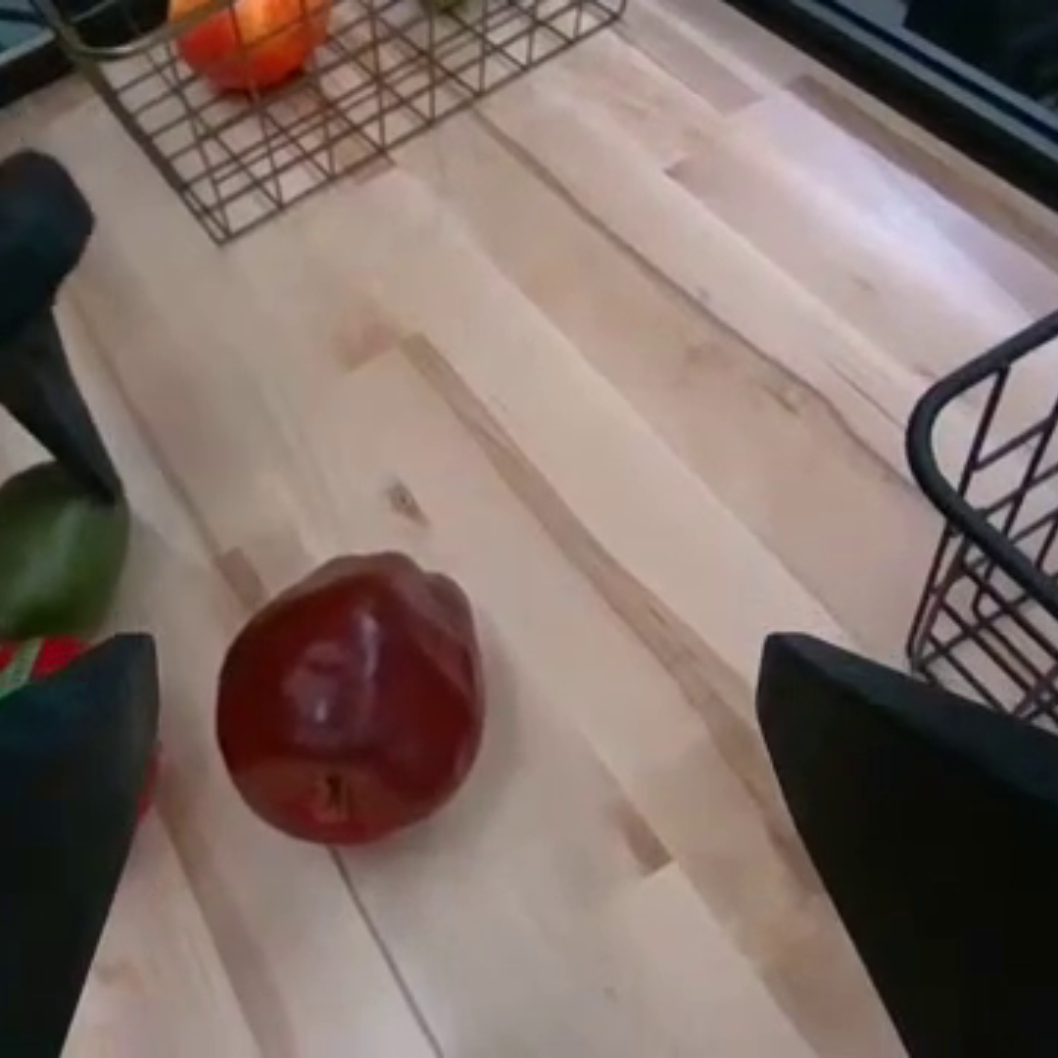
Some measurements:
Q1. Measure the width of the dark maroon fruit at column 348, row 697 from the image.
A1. Approximately 7.2 cm.

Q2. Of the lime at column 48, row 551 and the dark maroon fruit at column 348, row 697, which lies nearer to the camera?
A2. The dark maroon fruit.

